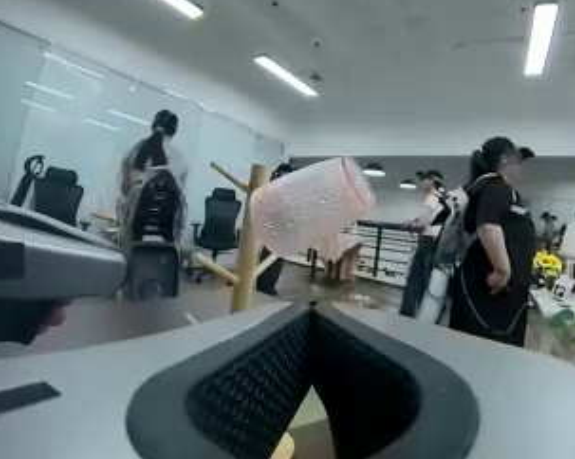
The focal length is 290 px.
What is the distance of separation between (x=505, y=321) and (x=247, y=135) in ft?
14.75

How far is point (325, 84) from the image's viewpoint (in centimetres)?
498.6

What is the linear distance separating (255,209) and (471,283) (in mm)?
1329

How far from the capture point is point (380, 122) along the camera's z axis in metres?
4.59

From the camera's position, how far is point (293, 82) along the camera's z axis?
11.751 ft

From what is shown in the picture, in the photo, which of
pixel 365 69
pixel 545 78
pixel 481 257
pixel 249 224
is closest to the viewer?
pixel 249 224

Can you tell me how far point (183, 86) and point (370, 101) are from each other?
10.485 feet

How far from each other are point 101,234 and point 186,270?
1.24 metres

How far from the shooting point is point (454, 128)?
389.5 centimetres

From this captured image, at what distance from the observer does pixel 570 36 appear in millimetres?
2063

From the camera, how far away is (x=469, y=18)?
8.302ft

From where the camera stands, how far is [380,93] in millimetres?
4500

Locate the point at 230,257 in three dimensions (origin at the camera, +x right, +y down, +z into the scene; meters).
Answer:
(-0.916, 0.454, 4.737)

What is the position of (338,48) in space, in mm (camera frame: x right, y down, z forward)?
(794, -2883, 3940)

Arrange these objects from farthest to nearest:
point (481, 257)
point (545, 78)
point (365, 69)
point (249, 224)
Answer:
1. point (365, 69)
2. point (545, 78)
3. point (481, 257)
4. point (249, 224)

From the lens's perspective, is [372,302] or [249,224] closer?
[249,224]

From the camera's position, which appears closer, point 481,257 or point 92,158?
point 481,257

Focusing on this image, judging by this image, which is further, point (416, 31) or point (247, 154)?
point (247, 154)

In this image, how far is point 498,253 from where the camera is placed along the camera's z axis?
1097 mm

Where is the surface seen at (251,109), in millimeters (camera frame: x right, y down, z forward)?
(-664, -2064, 4688)

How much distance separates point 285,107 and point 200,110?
78.26 inches

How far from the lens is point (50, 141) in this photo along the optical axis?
2592mm

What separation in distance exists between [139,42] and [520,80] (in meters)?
5.56
